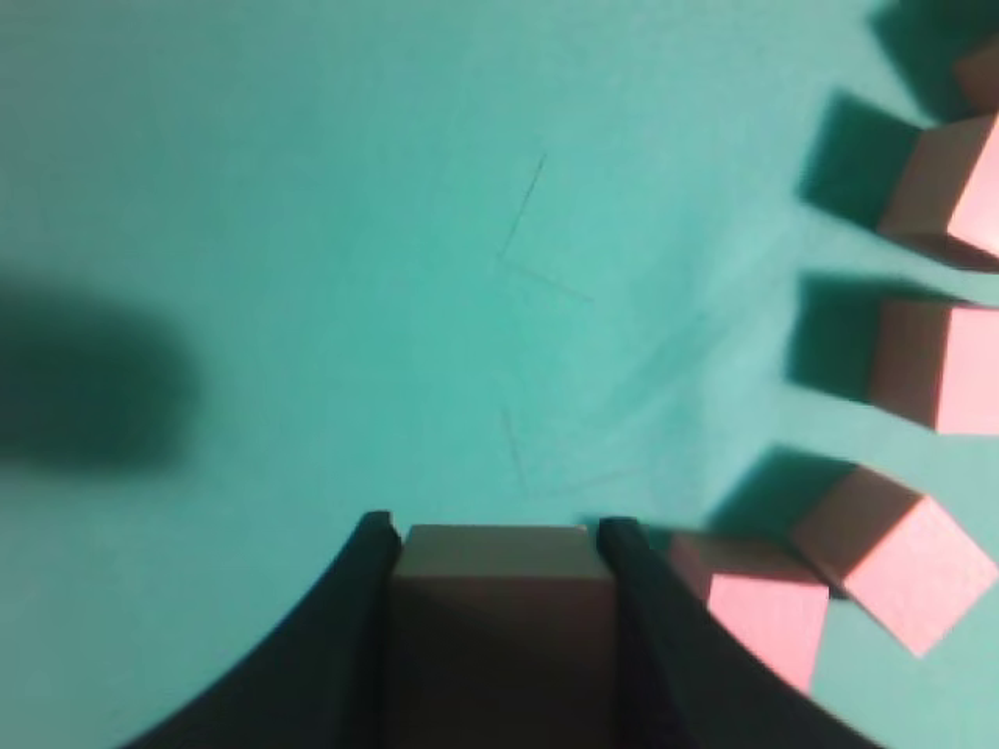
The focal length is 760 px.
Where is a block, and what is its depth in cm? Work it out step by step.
Position in the image: (500, 632)
Edge pixels: (384, 636), (617, 636)
Size in pixels = 617 − 384 = 233 px
Physical size ≈ 2.8 cm
Depth = focal length × physical size / size in pixels = 760 × 2.8 / 233 = 9.1 cm
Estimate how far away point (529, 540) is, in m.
0.109
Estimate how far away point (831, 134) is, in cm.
20.6
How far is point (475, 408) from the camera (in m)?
0.206
